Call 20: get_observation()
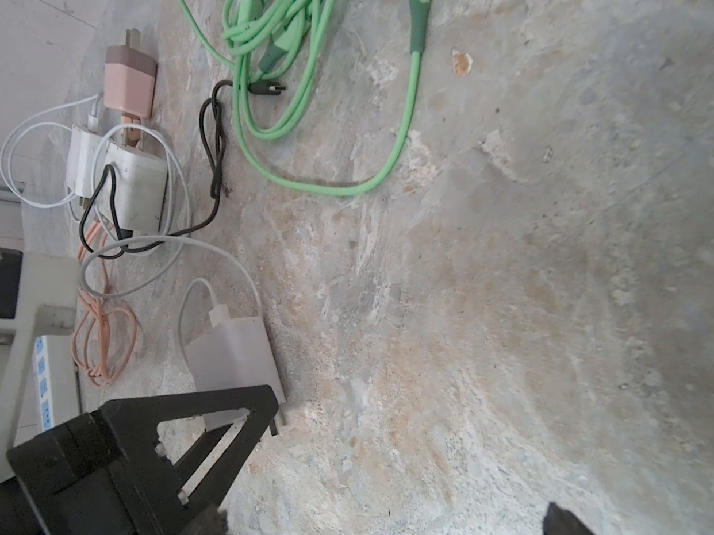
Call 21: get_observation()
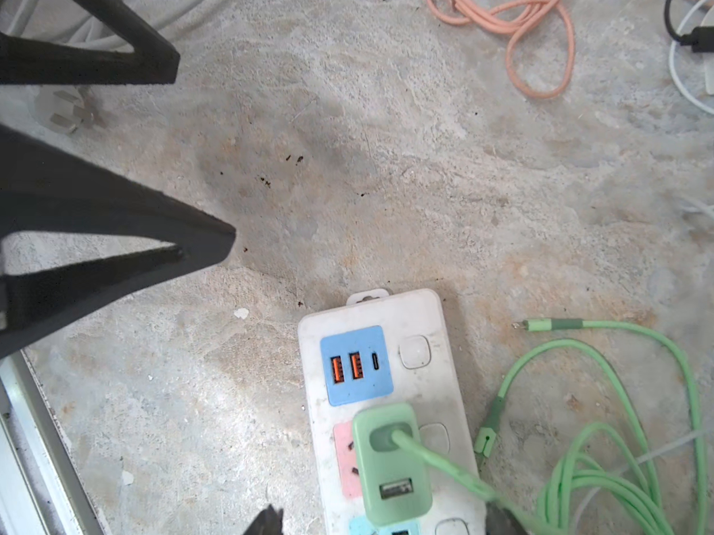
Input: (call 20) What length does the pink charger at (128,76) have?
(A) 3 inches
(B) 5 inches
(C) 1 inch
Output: (A) 3 inches
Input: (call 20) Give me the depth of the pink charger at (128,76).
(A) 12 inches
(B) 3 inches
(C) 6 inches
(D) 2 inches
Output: (A) 12 inches
